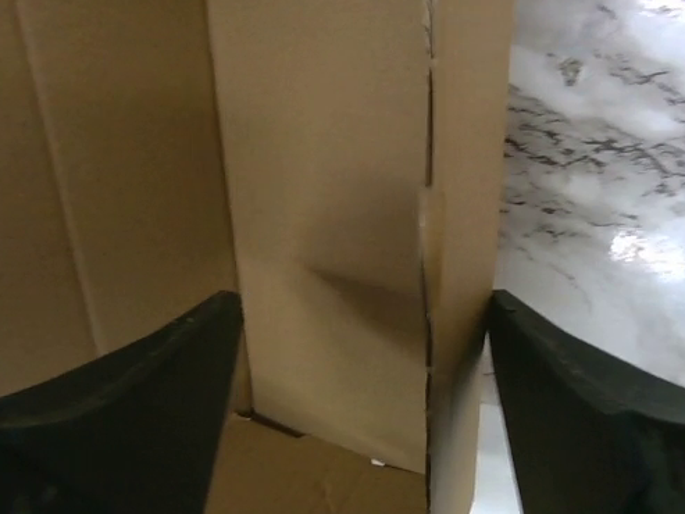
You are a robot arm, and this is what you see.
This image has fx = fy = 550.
* **viewer distance to pixel (185, 13):** 15.2 cm
* **the box at (103, 172) / the side wall at (471, 172) distance:** 9.1 cm
* **the side wall at (471, 172) depth estimate:** 11.3 cm
